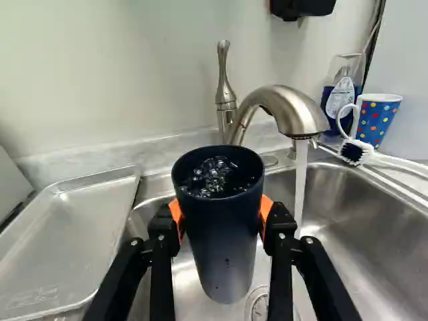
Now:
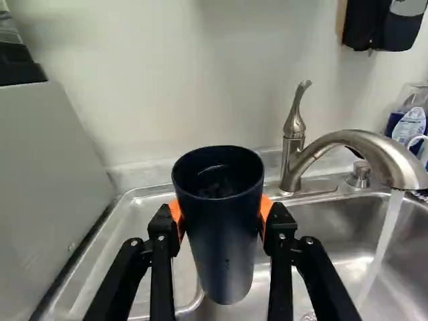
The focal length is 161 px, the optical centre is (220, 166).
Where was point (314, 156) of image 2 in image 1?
[242, 124]
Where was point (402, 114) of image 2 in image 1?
[333, 86]
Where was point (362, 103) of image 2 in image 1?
[297, 77]
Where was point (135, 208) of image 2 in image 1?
[59, 203]
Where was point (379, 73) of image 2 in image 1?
[310, 46]
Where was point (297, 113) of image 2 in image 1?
[225, 81]
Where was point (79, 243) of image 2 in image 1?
out of view
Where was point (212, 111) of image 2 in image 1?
[141, 85]
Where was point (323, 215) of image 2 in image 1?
[265, 189]
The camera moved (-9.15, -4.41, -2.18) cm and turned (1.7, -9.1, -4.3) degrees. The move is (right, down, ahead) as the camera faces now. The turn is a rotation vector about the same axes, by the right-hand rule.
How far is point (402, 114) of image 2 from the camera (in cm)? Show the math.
In image 1: (333, 86)
Lens distortion: too large to triangulate
Estimated depth ≈ 40.9 cm
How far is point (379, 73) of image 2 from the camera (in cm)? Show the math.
In image 1: (310, 46)
Lens distortion: too large to triangulate
Estimated depth ≈ 41.4 cm
